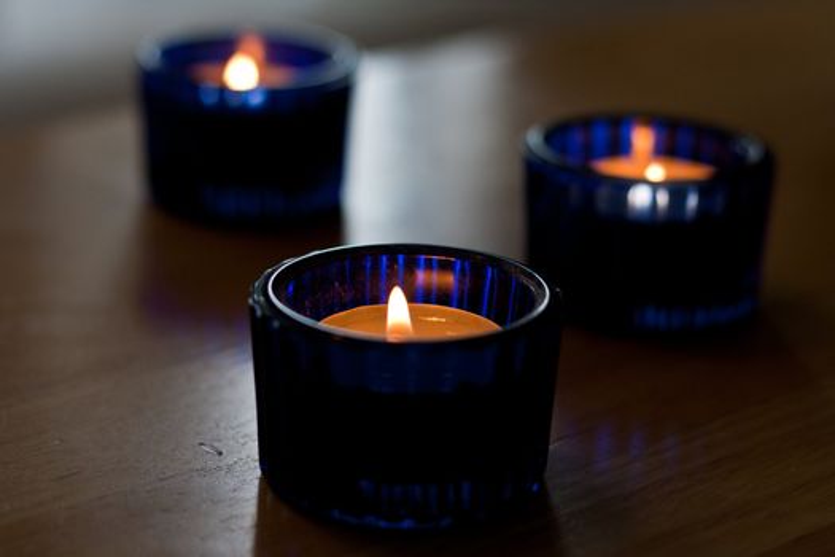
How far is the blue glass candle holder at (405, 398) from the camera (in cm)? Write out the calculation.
Endpoints: (253, 375), (557, 375)
Real span ≈ 6.0 cm
Span in the image = 557 − 253 = 304 px
Focal length ≈ 2200 px
Distance from the camera = focal length × real span ÷ span in the image = 2200 × 6.0 ÷ 304 = 43.4 cm
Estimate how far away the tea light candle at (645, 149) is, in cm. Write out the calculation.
Endpoints: (593, 161), (709, 178)
Real span ≈ 3.1 cm
Span in the image = √((709 − 593)² + (178 − 161)²) = 117 px
Distance from the camera = focal length × real span ÷ span in the image = 2200 × 3.1 ÷ 117 = 58.3 cm
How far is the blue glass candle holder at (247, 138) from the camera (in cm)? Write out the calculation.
Endpoints: (143, 127), (347, 127)
Real span ≈ 5.4 cm
Span in the image = 347 − 143 = 204 px
Distance from the camera = focal length × real span ÷ span in the image = 2200 × 5.4 ÷ 204 = 58.2 cm
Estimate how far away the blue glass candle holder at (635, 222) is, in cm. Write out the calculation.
Endpoints: (526, 218), (769, 218)
Real span ≈ 5.8 cm
Span in the image = 769 − 526 = 243 px
Distance from the camera = focal length × real span ÷ span in the image = 2200 × 5.8 ÷ 243 = 52.5 cm
